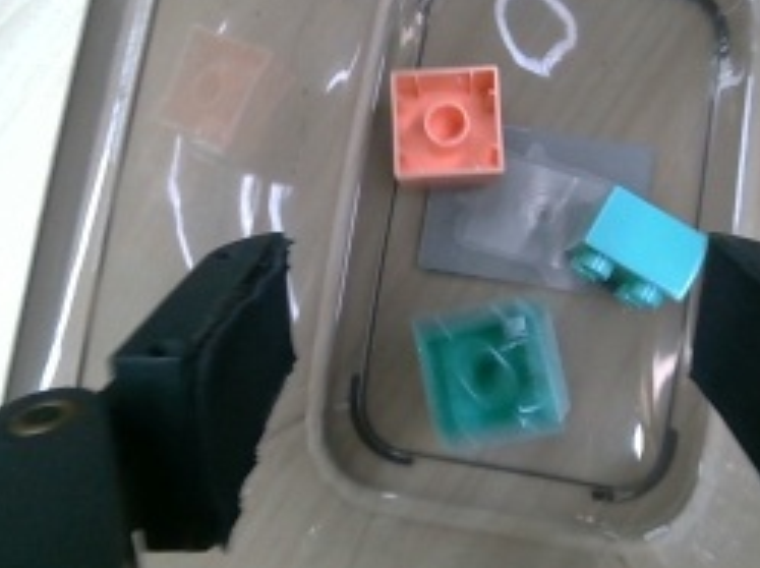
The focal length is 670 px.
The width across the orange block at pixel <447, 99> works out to 3 centimetres.
